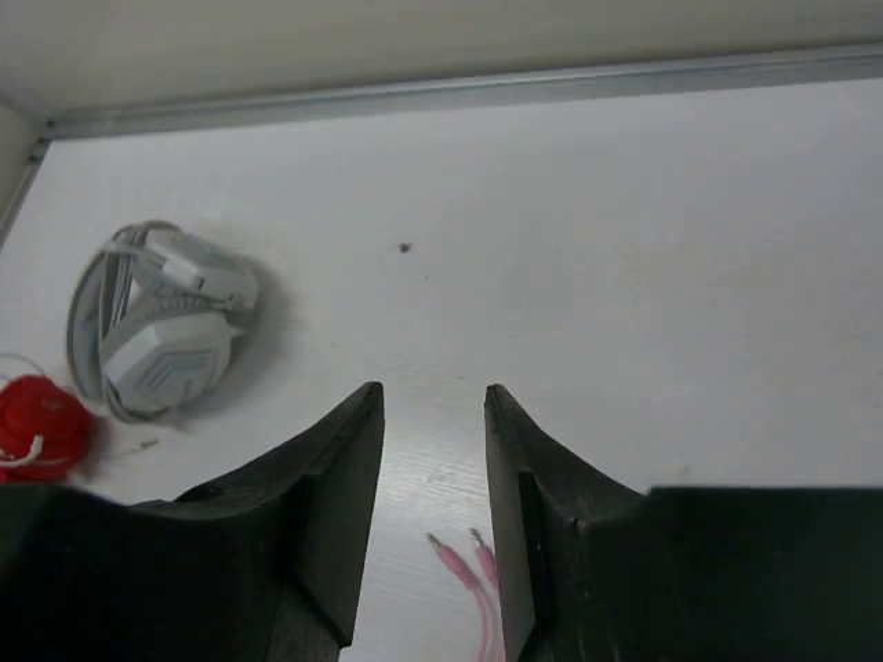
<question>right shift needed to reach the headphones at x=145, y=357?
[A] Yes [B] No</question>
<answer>B</answer>
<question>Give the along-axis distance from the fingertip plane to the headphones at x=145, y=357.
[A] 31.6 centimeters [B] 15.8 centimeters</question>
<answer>B</answer>
